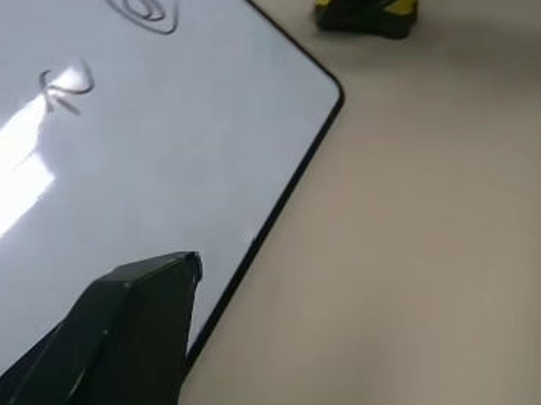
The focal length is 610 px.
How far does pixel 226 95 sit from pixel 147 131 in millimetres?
49

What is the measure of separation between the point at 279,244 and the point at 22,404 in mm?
243

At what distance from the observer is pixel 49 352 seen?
2.71 inches

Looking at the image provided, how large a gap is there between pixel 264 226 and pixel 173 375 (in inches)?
8.20

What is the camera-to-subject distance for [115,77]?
0.933 ft

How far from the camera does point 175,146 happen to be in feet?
0.944

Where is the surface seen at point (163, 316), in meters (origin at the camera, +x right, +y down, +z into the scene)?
(-0.015, 0.016, 0.088)

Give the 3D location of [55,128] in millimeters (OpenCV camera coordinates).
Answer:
(-87, -30, 261)

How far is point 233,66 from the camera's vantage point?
1.056 feet

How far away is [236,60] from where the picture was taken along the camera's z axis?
12.77 inches

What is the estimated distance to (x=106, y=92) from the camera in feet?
0.918

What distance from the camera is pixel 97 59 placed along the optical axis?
0.928 feet

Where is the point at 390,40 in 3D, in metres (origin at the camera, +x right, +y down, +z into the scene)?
(0.082, -0.110, 0.407)

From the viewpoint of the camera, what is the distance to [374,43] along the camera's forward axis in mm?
407

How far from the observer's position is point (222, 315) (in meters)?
0.279
